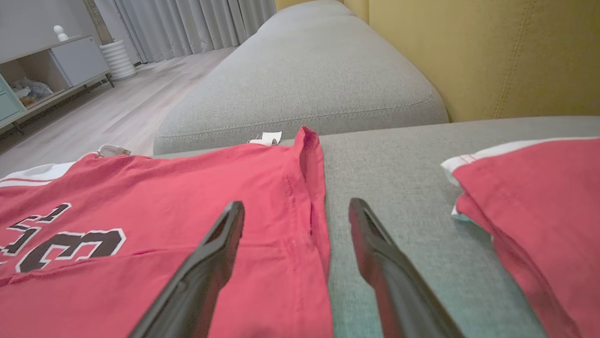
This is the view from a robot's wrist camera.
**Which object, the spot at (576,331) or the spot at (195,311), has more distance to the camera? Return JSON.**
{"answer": "spot at (576,331)"}

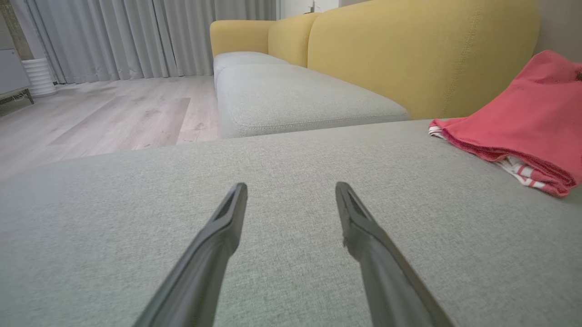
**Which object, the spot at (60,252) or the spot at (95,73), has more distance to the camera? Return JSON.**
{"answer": "spot at (95,73)"}

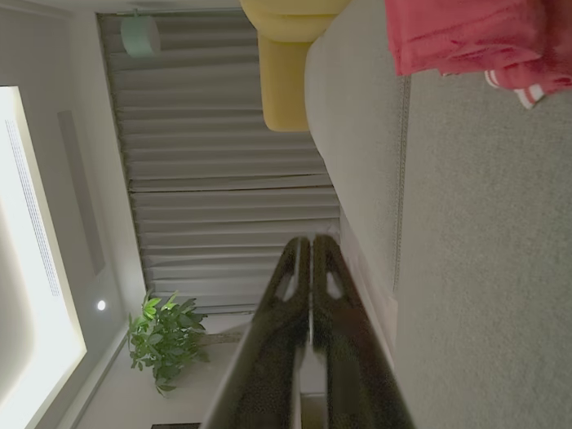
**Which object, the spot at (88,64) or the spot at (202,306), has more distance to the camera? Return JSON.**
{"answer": "spot at (202,306)"}

